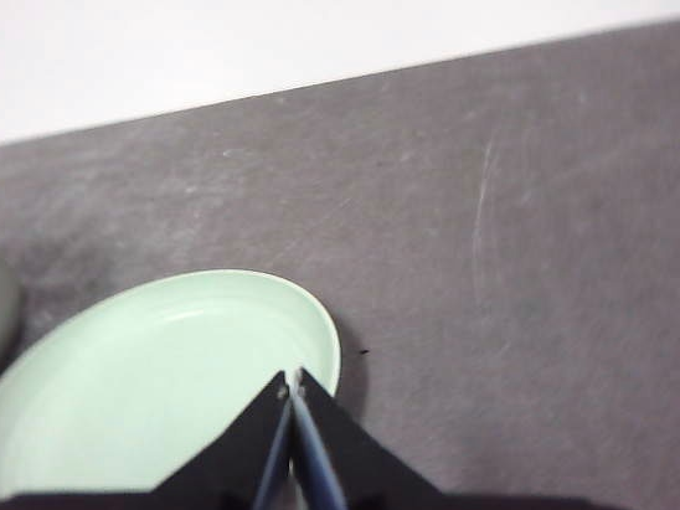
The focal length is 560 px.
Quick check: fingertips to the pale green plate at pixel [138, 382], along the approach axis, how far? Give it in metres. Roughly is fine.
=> 0.17
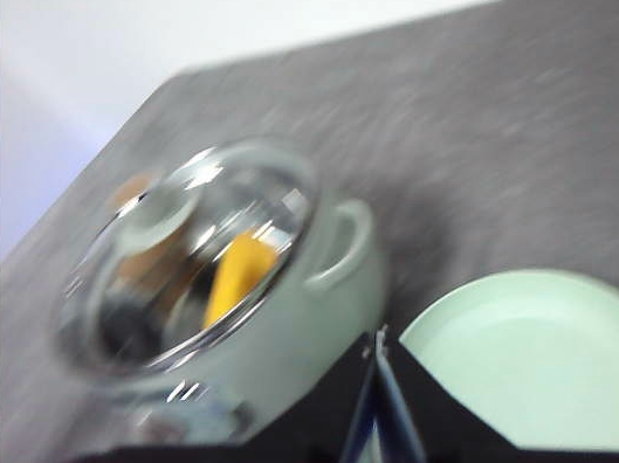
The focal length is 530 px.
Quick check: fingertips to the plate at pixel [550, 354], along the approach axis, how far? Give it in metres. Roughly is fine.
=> 0.20
